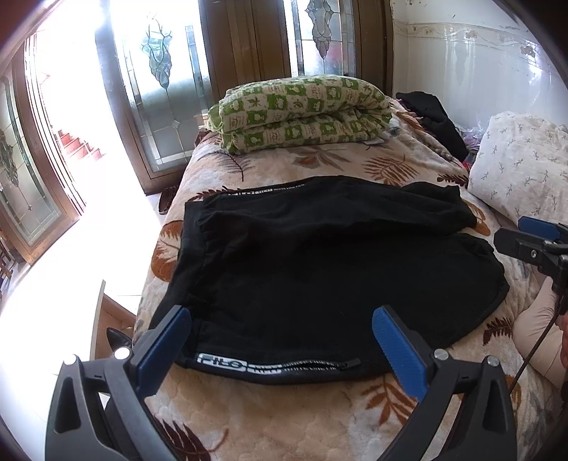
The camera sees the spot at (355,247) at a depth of 27.7 cm.
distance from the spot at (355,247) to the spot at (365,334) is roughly 11.7 cm
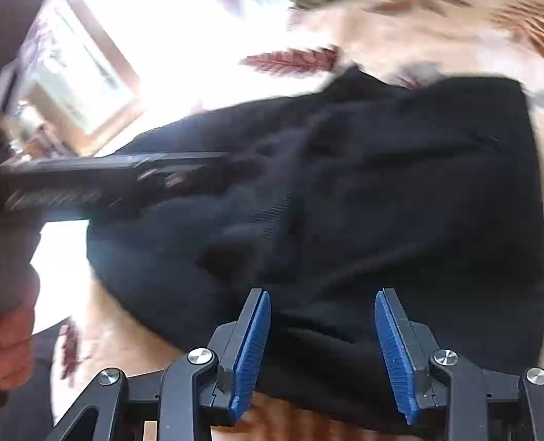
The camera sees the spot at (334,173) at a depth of 15.8 cm.
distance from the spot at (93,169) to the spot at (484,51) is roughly 29.8 cm
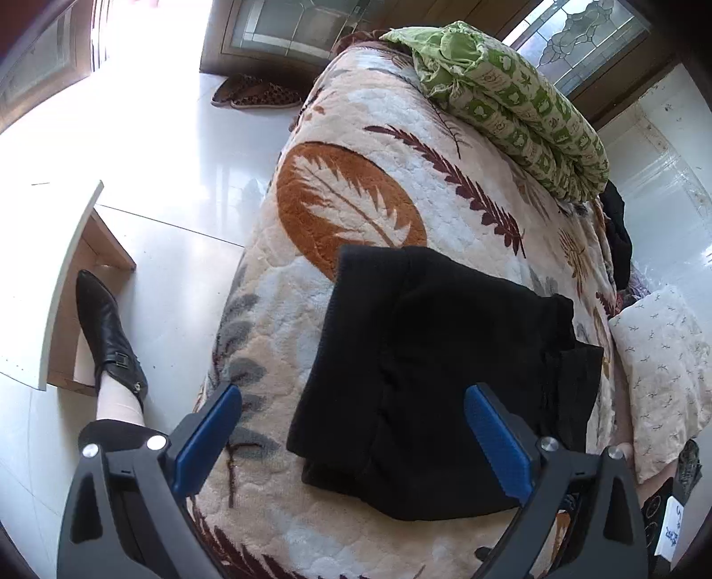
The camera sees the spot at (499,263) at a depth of 24.3 cm.
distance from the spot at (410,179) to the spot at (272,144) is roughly 69.6 cm
